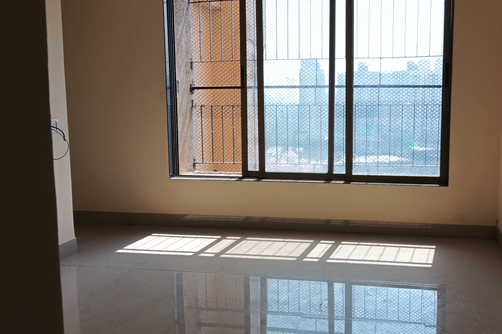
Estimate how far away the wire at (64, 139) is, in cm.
392.2
